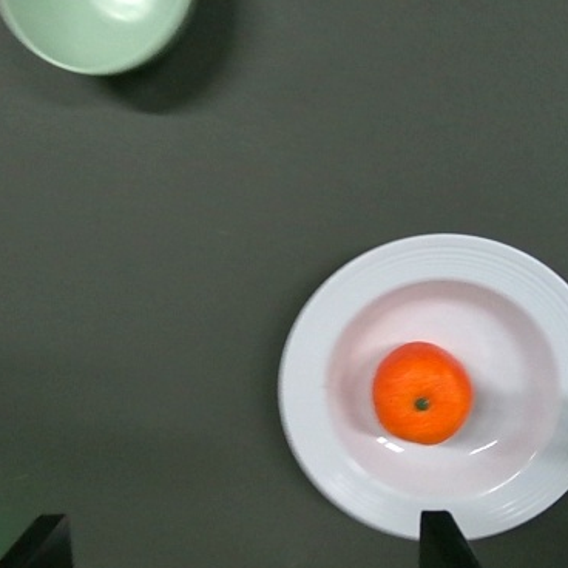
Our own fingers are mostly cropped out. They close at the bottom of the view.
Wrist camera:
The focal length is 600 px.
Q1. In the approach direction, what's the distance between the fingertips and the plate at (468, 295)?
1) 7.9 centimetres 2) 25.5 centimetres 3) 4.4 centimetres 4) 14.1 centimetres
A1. 2)

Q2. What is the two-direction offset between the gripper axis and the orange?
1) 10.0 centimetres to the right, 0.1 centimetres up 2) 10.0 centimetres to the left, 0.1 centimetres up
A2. 1)

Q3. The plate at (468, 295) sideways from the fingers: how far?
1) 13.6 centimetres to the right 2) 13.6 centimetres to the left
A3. 1)

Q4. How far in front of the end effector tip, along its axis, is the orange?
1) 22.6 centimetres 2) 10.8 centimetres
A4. 1)

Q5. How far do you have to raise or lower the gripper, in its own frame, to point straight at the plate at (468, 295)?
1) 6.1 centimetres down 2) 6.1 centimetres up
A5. 2)

